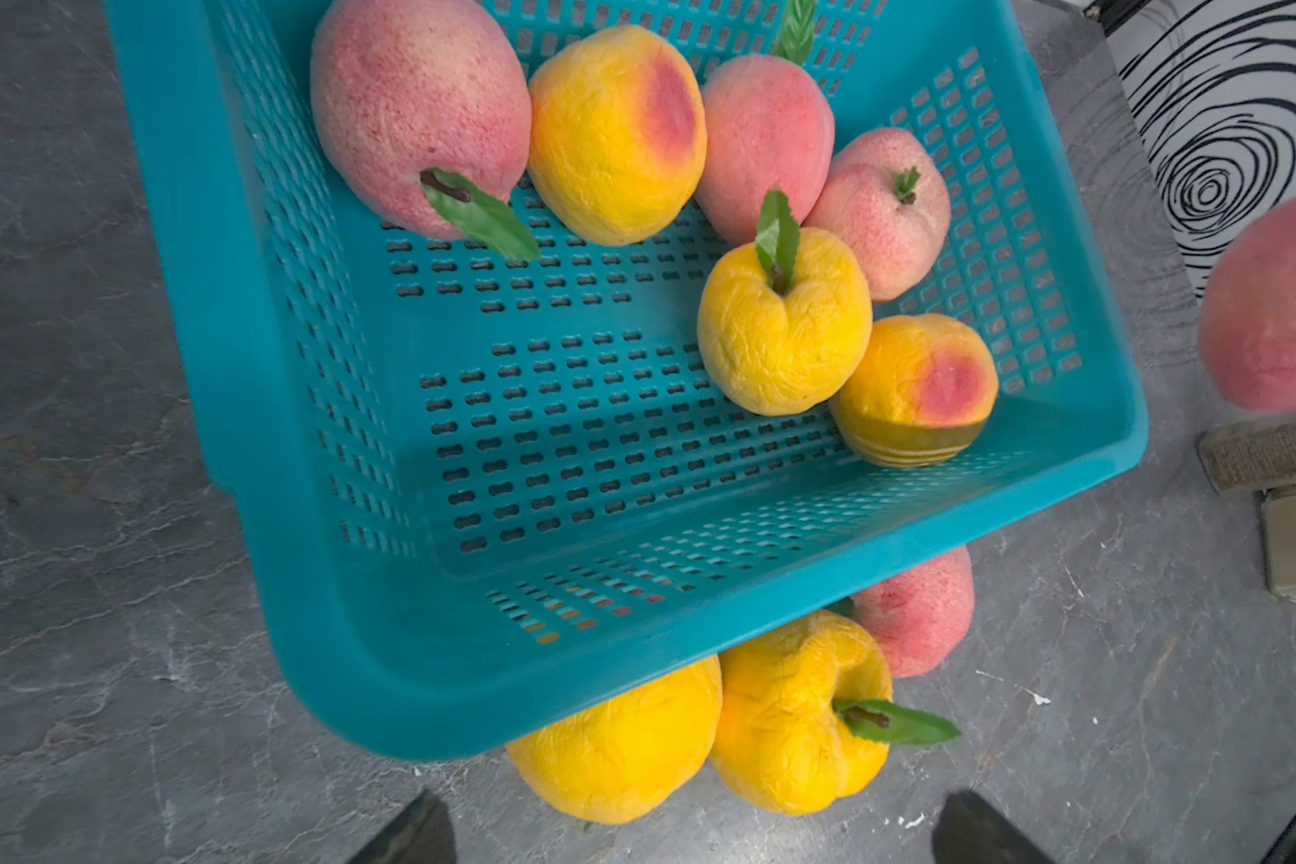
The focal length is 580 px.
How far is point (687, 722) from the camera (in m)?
0.185
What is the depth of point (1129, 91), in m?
0.647
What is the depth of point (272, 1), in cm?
19.2
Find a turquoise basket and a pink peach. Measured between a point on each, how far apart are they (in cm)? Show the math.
Turquoise basket: pixel (527, 520), depth ≈ 23.8 cm
Pink peach: pixel (417, 79), depth ≈ 17.9 cm
Gap across the image ≈ 13.1 cm
Depth gap = 23.8 - 17.9 = 5.9 cm
Straight-line distance = sqrt(gap across the image^2 + depth gap^2) = sqrt(13.1^2 + 5.9^2) = 14.4 cm
